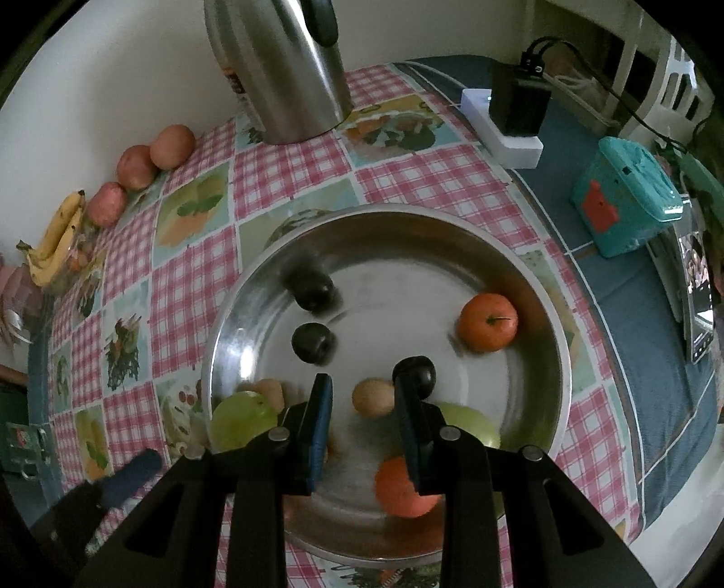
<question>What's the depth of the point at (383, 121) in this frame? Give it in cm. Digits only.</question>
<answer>25.4</answer>
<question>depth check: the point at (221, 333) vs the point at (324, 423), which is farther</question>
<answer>point at (221, 333)</answer>
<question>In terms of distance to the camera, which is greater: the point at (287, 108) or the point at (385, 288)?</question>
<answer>point at (287, 108)</answer>
